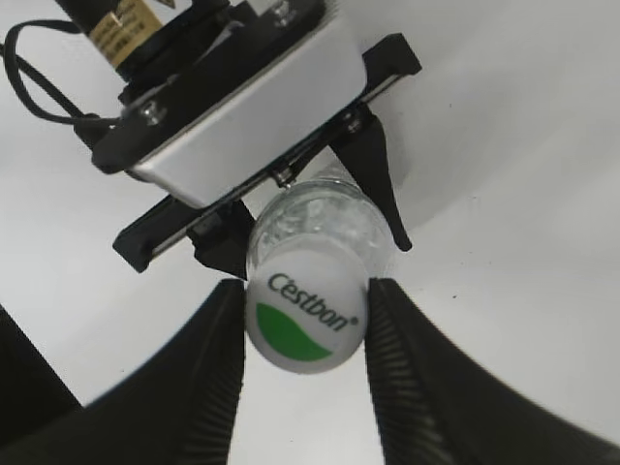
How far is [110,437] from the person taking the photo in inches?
2.38

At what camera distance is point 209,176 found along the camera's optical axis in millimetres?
131

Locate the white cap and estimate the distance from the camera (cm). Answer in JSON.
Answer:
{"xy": [305, 310], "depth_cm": 10.7}

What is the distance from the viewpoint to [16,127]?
30.9 cm

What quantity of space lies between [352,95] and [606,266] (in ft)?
0.73

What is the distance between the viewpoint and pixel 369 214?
0.580 feet

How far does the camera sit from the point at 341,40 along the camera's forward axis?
124mm

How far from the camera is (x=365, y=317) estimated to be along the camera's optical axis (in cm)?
10.9

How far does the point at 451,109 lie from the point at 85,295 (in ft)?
0.86

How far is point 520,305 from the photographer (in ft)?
0.93

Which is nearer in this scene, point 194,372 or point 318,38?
point 194,372

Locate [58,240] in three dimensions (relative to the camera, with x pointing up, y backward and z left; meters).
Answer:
(-0.017, -0.316, 0.167)

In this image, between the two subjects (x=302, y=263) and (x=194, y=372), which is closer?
(x=194, y=372)

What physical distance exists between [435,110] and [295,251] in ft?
0.64

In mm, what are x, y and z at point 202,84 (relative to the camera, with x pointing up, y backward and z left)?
(35, -127, 29)

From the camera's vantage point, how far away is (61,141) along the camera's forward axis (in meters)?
0.31

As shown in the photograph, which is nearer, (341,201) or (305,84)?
(305,84)

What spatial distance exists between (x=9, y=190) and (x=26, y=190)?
0.01 meters
